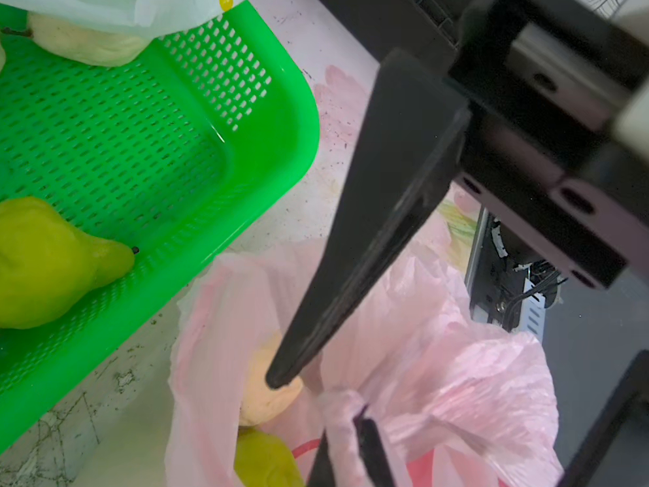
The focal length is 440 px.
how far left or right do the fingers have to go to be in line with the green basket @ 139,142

17 centimetres to the left

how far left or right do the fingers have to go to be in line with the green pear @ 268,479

5 centimetres to the left

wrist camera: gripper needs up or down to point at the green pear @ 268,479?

Down

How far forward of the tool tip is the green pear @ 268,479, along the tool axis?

11 centimetres

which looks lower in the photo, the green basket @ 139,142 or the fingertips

The fingertips

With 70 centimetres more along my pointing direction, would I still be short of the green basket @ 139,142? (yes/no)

No

